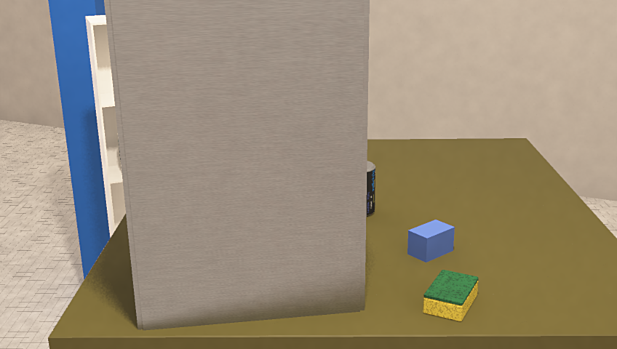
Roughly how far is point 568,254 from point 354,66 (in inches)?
24.83

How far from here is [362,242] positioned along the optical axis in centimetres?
119.6

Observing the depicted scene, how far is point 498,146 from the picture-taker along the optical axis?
2.068 meters

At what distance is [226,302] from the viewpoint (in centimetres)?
119.2

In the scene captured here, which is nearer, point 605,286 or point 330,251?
point 330,251

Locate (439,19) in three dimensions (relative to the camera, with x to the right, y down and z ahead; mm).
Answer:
(750, -883, 4235)

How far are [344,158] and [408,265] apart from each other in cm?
34.7

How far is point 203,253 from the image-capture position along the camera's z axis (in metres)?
1.157

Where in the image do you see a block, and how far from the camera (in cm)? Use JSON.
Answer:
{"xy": [431, 241], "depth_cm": 139.4}

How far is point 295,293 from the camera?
1205 mm

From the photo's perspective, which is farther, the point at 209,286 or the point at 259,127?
the point at 209,286

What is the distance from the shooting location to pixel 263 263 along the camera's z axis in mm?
1178

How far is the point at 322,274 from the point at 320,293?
0.113 ft

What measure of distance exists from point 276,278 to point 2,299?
238.4 centimetres

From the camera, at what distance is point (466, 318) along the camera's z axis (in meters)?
1.212

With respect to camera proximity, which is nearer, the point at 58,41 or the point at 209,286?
the point at 209,286

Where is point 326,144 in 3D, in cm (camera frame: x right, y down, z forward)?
(2.7, -4.6, 112.7)

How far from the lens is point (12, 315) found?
10.037 feet
